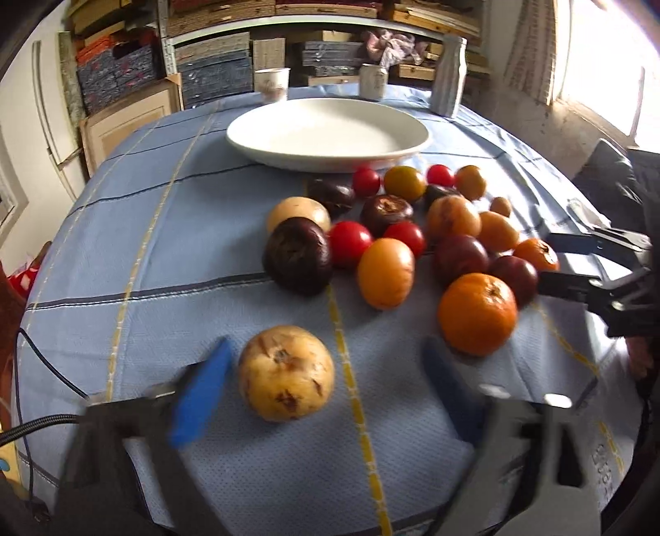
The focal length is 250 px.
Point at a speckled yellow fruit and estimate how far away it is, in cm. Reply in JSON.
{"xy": [386, 269], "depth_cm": 13.0}
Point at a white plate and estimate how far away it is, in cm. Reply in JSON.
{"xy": [301, 135], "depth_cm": 31.1}
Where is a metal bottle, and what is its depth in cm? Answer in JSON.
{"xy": [441, 106], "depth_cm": 44.1}
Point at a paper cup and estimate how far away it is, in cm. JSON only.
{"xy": [271, 82], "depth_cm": 40.7}
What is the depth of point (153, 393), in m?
0.065
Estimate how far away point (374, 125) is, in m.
0.335
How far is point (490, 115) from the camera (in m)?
1.221
